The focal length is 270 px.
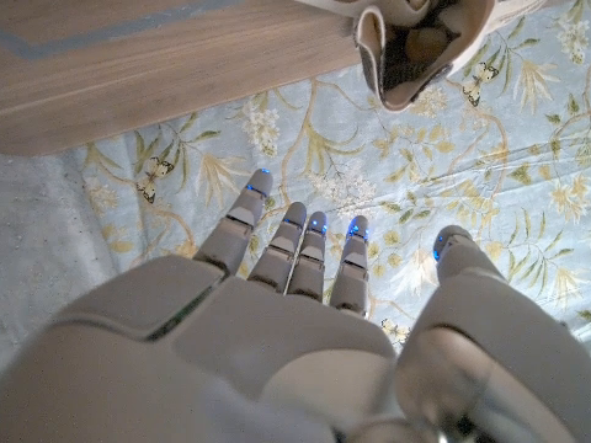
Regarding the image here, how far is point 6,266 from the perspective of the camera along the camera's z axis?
444 millimetres

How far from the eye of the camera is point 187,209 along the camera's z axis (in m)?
0.57

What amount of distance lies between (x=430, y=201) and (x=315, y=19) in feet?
1.26

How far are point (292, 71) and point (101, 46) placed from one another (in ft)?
0.90

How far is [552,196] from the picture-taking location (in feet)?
1.79

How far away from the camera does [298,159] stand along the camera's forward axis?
1.826 feet

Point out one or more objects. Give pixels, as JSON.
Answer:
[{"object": "scarf", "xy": [422, 37]}]

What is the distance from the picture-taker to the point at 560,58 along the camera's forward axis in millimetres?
525

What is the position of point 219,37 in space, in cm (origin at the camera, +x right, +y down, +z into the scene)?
(-8.6, -20.1, 34.4)

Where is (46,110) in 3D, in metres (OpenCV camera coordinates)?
(-0.316, -0.131, 0.400)

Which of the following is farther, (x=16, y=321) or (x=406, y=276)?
(x=406, y=276)

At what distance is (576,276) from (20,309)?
1056 mm

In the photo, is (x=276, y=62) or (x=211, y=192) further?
(x=211, y=192)

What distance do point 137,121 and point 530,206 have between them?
2.629 ft

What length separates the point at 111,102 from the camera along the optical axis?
42.6cm

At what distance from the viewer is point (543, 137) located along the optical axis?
53.7 centimetres

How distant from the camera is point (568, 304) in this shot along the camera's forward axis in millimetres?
564

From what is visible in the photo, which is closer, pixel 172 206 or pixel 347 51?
pixel 347 51
